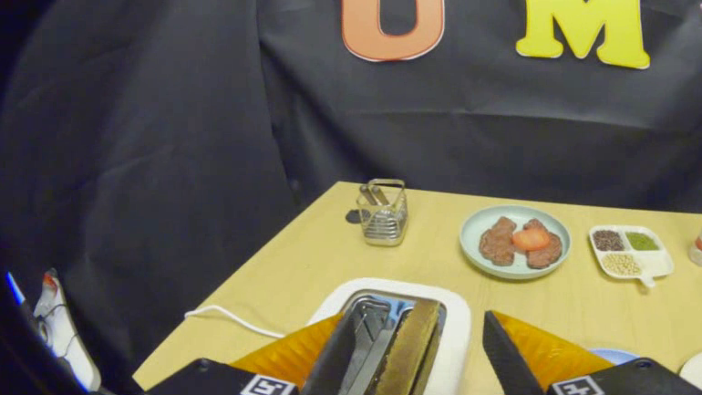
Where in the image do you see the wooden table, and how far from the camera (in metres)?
[658, 310], 0.211 metres

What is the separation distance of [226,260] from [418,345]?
873 mm

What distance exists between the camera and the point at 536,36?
48.5 centimetres

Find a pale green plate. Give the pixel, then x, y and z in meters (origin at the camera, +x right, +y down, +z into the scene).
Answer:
(476, 255), at (0.201, 0.113, 0.442)

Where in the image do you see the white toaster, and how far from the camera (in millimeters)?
(447, 310), 185 millimeters

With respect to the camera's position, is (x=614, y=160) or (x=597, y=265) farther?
(x=614, y=160)

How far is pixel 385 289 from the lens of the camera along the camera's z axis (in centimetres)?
22.5

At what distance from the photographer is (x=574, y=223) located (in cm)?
46.0

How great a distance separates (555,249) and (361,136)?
58.2 cm

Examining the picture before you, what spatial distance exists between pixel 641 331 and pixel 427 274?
0.357 metres

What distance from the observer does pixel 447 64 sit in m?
0.616

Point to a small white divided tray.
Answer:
(664,265)

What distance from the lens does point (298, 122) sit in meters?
0.844

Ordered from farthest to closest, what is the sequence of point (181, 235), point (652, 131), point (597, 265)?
point (181, 235)
point (652, 131)
point (597, 265)

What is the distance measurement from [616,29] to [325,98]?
2.633ft

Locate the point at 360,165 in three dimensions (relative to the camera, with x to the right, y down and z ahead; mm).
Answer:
(26, -105, 852)

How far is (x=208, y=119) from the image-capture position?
721 millimetres

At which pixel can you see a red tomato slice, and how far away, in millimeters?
(531, 238), 424 millimeters

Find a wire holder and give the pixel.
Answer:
[383, 212]

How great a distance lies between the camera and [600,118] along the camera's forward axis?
1.594 feet

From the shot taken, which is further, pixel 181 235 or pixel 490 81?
pixel 181 235

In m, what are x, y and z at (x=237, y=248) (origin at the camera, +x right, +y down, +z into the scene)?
(-0.373, 0.183, 0.882)

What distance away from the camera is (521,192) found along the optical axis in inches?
26.46
